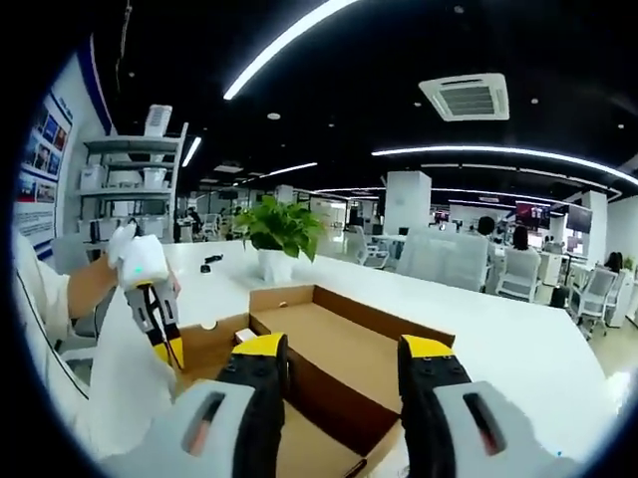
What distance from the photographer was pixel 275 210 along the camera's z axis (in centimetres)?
73.1

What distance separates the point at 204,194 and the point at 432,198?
19.514 feet

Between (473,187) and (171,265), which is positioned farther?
(473,187)

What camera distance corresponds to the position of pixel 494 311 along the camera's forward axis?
54.5cm

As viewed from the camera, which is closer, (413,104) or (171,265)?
(171,265)

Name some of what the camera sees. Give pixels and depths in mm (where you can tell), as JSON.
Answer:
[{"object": "box", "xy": [338, 344], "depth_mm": 277}, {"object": "potted plant", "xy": [279, 234], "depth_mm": 716}, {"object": "packet", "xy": [244, 335]}]

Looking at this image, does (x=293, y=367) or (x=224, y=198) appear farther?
(x=224, y=198)

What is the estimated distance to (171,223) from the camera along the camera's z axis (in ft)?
5.658

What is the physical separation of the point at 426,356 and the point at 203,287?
0.745 m

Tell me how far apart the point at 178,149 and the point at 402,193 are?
4736 mm

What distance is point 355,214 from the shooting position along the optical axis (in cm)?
483.7

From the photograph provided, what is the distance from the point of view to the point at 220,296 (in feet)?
1.887

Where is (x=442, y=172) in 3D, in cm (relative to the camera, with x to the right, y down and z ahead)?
(265.3, -175.8, 456.7)

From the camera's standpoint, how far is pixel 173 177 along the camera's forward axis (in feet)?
5.362

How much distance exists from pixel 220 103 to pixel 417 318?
344.4 centimetres

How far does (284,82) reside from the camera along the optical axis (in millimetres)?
1985

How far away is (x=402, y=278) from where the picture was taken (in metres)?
0.950

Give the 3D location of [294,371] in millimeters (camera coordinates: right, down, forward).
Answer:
(-55, 173, 241)
